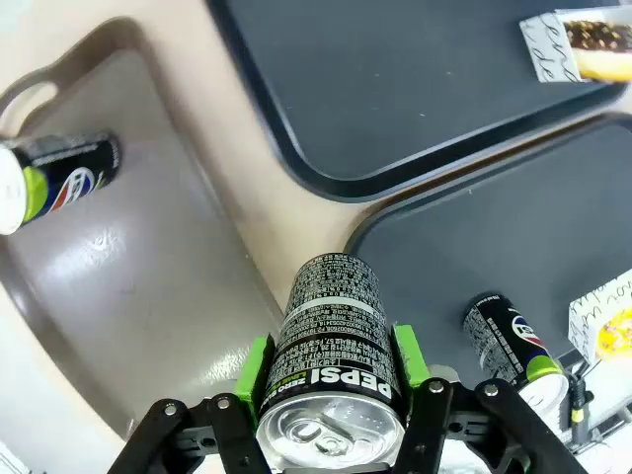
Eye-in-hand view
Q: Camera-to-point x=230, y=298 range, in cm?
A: 29.9 cm
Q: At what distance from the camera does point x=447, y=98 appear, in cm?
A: 23.6 cm
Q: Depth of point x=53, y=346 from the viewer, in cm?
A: 31.8 cm
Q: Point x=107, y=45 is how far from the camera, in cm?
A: 21.5 cm
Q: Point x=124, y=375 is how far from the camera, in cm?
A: 34.3 cm
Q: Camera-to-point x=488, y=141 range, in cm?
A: 24.6 cm
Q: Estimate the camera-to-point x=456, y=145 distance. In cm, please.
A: 24.9 cm
